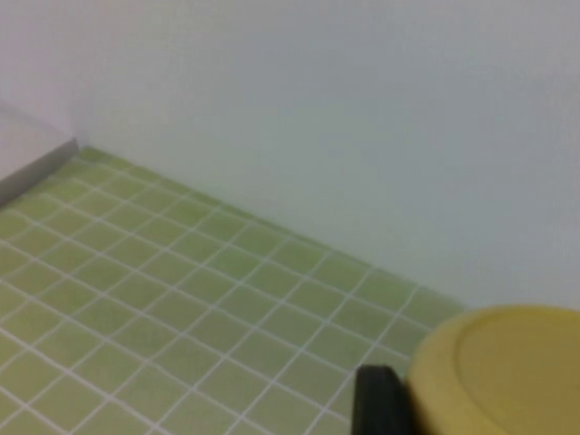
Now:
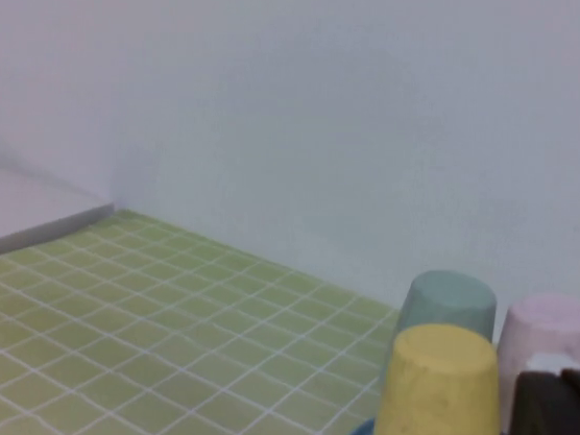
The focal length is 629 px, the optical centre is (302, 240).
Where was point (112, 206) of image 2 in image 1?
[75, 141]
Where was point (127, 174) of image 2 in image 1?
[85, 108]
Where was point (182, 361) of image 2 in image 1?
[158, 407]
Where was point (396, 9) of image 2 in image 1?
out of view
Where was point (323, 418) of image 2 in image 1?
out of view
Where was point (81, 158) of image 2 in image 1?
[29, 86]
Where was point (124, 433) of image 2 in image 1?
out of view
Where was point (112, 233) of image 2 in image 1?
[75, 189]
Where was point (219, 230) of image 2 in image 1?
[200, 179]
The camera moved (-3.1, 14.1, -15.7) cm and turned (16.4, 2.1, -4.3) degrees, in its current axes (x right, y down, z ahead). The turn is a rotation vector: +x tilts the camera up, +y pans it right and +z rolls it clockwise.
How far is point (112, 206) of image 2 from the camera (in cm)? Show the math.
Match in image 1: (75, 141)
Lens distortion: small
Corrected for the turn = (75, 141) rotated by (-16.4, -2.1, 4.3) degrees = (52, 304)
Disparity in y = 304 − 206 = 98 px
Pixels from centre = 304 − 240 = 64 px
Depth = (focal length × move down − pixels from centre × move ahead) ÷ disparity = (629 × 14.1 − 64 × (-15.7)) ÷ 98 = (8868.9 − (-1004.8)) ÷ 98 = 9873.7 ÷ 98 = 100.8 cm
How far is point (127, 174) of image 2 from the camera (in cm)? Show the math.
Match in image 1: (85, 108)
Lens distortion: small
Corrected for the turn = (85, 108) rotated by (-16.4, -2.1, 4.3) degrees = (68, 273)
Disparity in y = 273 − 174 = 99 px
Pixels from centre = 273 − 240 = 33 px
Depth = (focal length × move down − pixels from centre × move ahead) ÷ disparity = (629 × 14.1 − 33 × (-15.7)) ÷ 99 = (8868.9 − (-518.1)) ÷ 99 = 9387 ÷ 99 = 94.8 cm
